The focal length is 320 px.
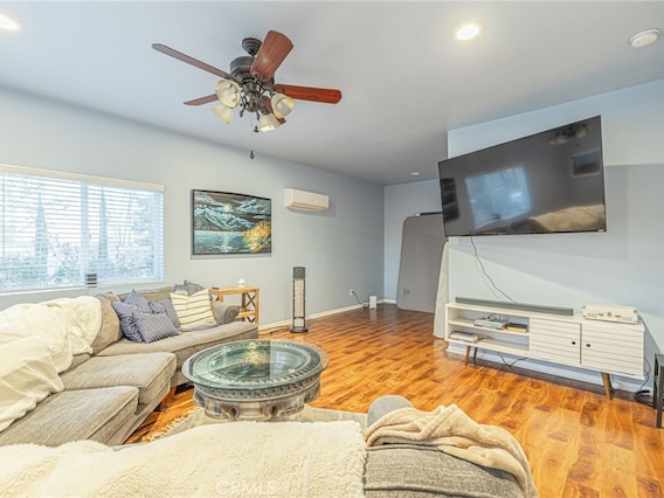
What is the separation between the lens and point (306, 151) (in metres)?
4.43

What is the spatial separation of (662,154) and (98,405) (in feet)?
14.0

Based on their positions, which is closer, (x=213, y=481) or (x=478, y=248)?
(x=213, y=481)

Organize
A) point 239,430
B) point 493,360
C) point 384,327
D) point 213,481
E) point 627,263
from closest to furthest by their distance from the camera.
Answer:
point 213,481, point 239,430, point 627,263, point 493,360, point 384,327

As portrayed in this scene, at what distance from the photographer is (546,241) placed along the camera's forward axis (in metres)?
3.13

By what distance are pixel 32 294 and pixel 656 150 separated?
5403 millimetres

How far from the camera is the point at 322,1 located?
5.64 ft

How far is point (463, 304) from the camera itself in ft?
11.0

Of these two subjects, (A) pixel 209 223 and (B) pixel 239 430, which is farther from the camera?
(A) pixel 209 223

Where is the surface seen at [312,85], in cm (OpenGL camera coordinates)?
(-16, 132, -260)

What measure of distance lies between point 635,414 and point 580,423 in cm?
50

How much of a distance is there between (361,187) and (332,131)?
285 cm

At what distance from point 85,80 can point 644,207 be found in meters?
4.64

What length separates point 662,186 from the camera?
259 centimetres

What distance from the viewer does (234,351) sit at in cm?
216

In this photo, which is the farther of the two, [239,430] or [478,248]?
[478,248]

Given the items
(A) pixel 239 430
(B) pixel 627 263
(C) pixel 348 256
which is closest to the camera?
(A) pixel 239 430

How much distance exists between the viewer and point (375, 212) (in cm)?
679

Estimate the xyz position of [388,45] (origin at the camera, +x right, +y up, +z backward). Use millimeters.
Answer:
(369, 1325, -2086)

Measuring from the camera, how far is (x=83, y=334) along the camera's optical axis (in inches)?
92.5

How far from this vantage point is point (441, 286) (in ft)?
14.7

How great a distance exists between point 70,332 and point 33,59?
1926 millimetres

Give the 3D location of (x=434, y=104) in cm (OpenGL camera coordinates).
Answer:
(95, 134, -299)
